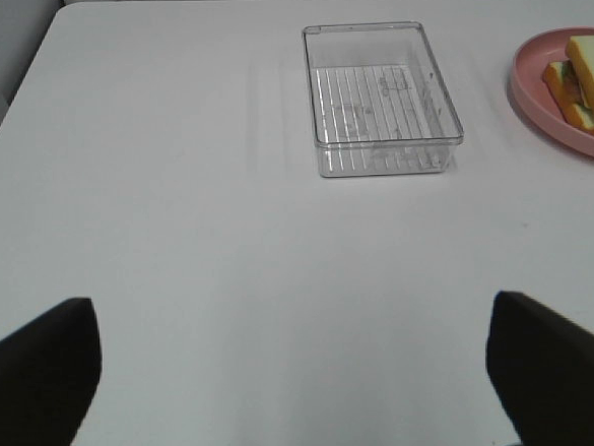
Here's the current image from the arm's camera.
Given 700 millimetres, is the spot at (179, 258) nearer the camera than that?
Yes
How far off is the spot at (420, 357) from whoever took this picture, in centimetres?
36.6 centimetres
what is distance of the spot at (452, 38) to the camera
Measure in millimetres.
615 millimetres
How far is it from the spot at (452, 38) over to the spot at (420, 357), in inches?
16.6 inches
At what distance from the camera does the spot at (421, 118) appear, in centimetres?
52.4 centimetres
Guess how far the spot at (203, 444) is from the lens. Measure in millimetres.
330 millimetres
